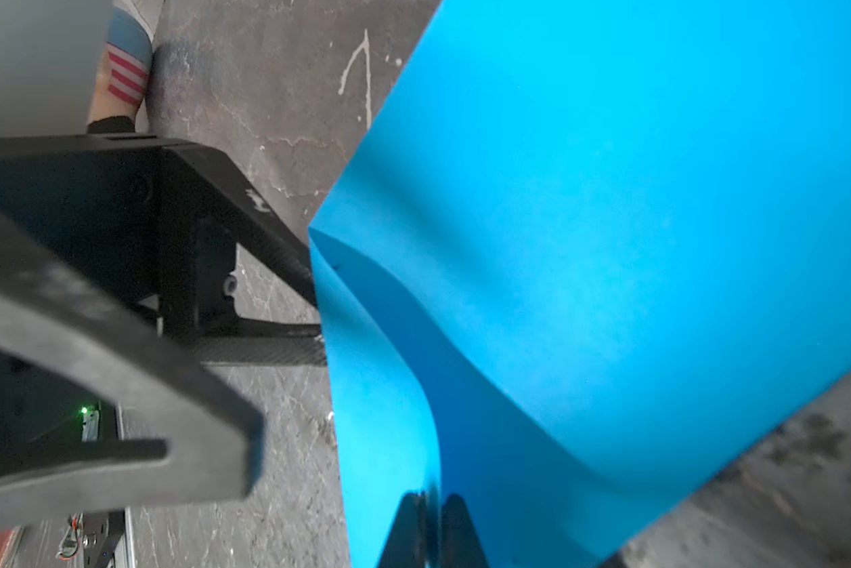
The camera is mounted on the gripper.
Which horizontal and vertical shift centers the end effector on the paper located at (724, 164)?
The in-plane displacement between the gripper axis and the paper amounts to 5.0 centimeters to the right and 6.6 centimeters up.
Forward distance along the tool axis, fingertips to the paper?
The forward offset of the paper from the gripper's fingertips along the gripper's pointing direction is 1.1 centimeters.
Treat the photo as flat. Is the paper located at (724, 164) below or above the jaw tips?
In the photo, the paper located at (724, 164) is above the jaw tips.
